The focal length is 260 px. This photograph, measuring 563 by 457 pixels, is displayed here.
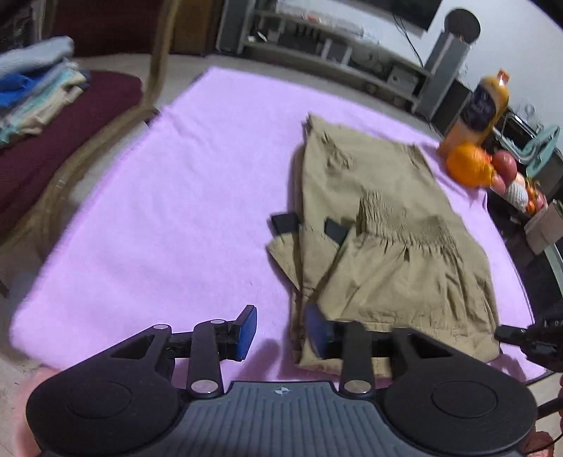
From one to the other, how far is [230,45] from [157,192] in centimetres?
230.5

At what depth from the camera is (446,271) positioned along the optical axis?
0.24 m

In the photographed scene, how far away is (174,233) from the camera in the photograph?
8.74 inches

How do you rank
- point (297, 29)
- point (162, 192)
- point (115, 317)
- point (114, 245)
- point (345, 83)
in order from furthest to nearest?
point (345, 83) > point (297, 29) > point (162, 192) > point (114, 245) > point (115, 317)

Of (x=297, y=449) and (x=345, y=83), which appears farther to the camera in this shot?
(x=345, y=83)

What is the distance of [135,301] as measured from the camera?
177 mm

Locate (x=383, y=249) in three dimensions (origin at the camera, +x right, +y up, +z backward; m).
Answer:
(0.095, -0.001, -0.235)

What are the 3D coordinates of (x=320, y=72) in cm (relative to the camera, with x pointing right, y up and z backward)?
(34.1, 158.6, -196.5)

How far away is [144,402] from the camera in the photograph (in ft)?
0.16

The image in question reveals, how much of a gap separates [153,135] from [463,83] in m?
2.79

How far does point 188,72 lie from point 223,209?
1768 millimetres

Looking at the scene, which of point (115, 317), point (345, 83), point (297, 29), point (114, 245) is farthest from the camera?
point (345, 83)

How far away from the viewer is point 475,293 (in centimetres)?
23.7

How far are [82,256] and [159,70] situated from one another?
363 millimetres

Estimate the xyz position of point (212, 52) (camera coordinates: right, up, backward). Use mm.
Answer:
(-621, 1728, -1777)

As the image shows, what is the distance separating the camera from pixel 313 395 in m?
0.06

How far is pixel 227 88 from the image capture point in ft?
1.45

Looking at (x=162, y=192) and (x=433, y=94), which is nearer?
(x=162, y=192)

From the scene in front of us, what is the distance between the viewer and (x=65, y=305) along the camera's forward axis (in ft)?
0.50

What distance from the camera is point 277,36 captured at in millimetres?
1720

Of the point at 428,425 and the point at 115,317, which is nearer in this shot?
the point at 428,425

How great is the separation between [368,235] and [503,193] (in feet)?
1.79

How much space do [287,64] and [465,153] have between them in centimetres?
210.6
